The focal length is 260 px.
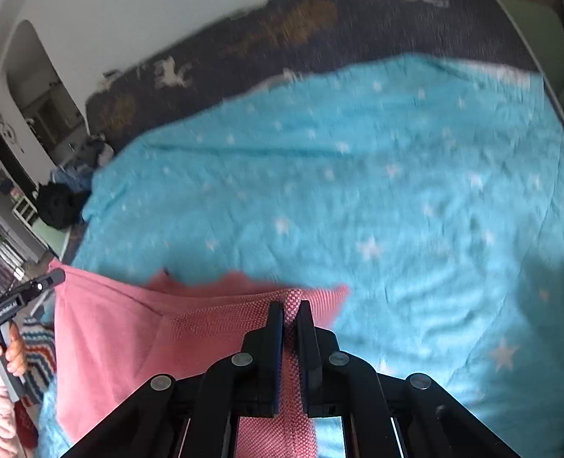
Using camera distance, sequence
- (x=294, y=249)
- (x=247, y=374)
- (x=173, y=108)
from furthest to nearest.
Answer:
(x=173, y=108) → (x=294, y=249) → (x=247, y=374)

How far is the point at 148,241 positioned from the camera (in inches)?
16.85

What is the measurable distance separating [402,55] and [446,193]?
0.51 meters

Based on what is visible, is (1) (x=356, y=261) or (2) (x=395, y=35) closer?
(1) (x=356, y=261)

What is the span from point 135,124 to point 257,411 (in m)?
1.27

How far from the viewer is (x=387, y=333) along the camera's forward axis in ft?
0.59

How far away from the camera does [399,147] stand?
0.43m

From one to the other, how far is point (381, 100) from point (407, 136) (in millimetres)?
122

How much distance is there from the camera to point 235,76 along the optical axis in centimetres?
77.7

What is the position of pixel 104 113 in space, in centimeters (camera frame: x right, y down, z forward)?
(-93.0, -61.4, 104.6)

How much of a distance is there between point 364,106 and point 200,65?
707mm

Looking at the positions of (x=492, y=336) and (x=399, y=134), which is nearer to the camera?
(x=492, y=336)

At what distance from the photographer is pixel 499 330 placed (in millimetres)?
144

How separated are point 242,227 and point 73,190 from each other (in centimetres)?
112.5

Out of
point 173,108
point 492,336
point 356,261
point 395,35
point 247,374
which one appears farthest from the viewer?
point 173,108

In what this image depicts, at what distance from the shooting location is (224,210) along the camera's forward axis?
1.299 ft

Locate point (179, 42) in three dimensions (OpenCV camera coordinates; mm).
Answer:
(-464, -844, 899)

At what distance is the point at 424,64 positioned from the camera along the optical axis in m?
0.49

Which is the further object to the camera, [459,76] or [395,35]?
[395,35]

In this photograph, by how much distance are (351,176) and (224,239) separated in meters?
0.19

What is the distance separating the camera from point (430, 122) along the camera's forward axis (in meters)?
0.46

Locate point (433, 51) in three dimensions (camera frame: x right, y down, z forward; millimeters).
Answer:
(399, -485, 496)

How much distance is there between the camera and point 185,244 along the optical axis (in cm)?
37.0
